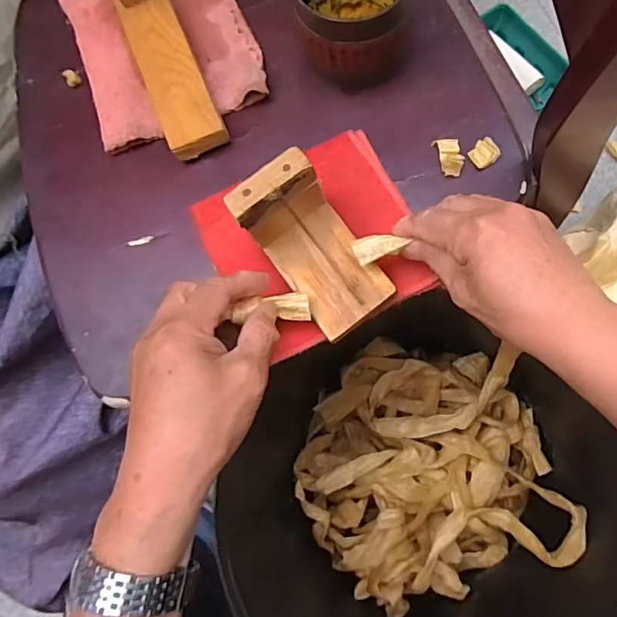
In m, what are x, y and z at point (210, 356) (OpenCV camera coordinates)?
(-0.053, 0.025, 0.307)

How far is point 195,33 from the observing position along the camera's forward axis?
460mm

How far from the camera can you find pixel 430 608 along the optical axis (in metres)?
0.612

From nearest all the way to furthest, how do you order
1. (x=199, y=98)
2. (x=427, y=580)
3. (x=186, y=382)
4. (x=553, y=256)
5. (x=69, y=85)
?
(x=553, y=256), (x=186, y=382), (x=199, y=98), (x=69, y=85), (x=427, y=580)

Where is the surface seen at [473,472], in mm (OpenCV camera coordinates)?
(184, 178, 572)

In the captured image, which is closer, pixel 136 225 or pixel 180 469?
pixel 180 469

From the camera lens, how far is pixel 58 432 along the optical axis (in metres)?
0.550

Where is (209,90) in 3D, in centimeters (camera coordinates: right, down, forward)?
(-8.5, -19.2, 44.3)

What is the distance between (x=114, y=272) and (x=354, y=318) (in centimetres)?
19.7

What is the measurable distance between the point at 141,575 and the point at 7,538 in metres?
0.527

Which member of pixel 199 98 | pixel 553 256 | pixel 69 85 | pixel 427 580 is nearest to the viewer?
pixel 553 256

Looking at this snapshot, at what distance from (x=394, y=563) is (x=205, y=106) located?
1.620 ft

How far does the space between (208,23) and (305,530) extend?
21.07 inches

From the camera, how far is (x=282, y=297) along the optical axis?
360mm

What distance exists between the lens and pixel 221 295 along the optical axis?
12.92 inches

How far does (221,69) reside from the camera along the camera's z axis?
44.7cm

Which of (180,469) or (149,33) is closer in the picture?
(180,469)

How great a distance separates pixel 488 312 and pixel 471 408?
307 mm

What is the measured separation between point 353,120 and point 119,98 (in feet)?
0.665

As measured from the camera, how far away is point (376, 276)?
364mm

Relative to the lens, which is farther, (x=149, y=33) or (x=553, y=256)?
(x=149, y=33)

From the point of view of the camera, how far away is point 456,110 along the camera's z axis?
408 mm

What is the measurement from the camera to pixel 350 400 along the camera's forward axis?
25.21 inches
